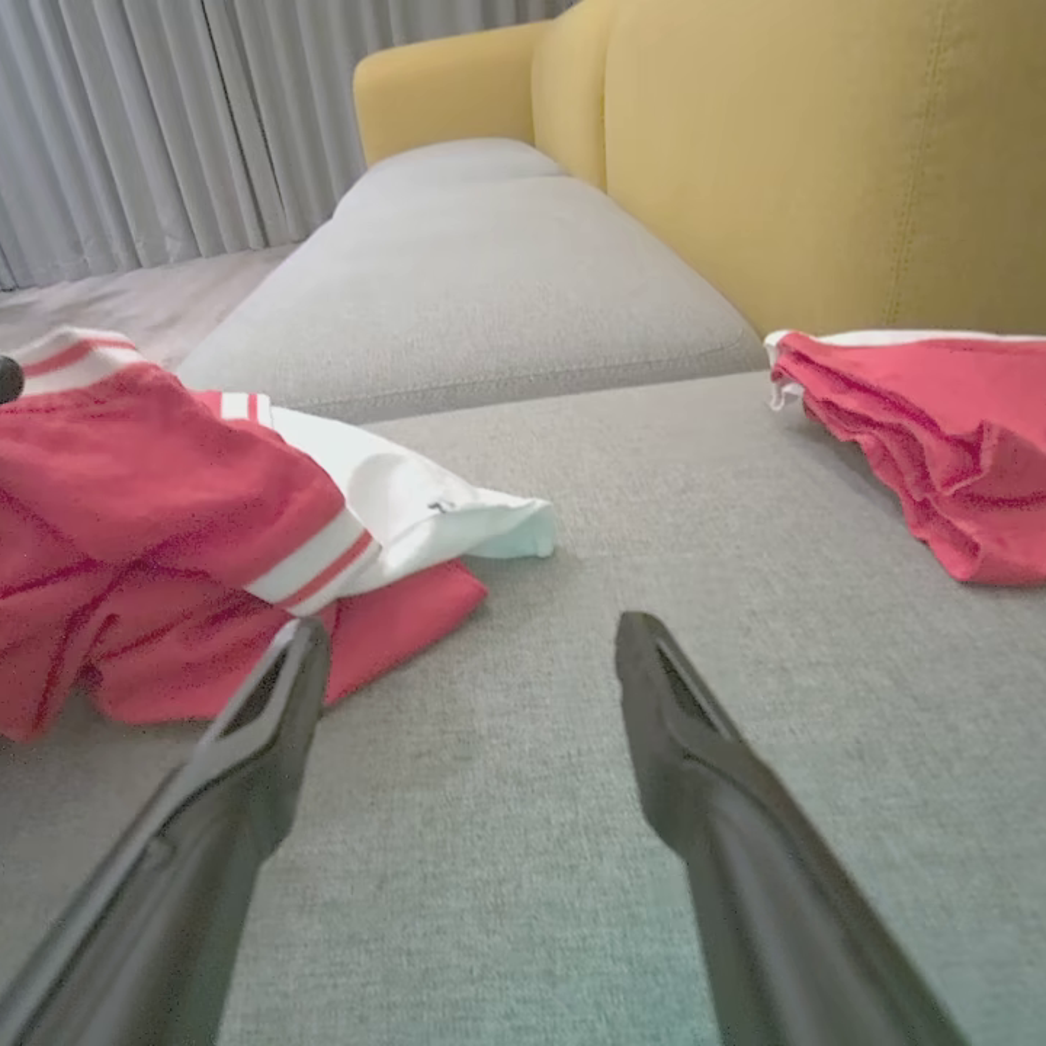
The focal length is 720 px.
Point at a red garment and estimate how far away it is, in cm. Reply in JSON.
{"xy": [57, 549], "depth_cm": 17.7}
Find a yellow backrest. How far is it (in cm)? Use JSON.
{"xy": [992, 164], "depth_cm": 45.4}
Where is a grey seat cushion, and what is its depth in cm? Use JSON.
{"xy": [483, 292], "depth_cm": 66.0}
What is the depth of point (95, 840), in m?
0.185
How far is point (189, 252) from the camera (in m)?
3.451
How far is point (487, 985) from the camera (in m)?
0.148
